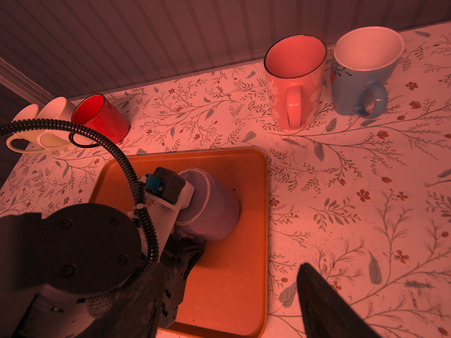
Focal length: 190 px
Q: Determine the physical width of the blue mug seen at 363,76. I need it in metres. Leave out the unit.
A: 0.074
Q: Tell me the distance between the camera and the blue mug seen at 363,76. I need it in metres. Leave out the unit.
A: 0.249
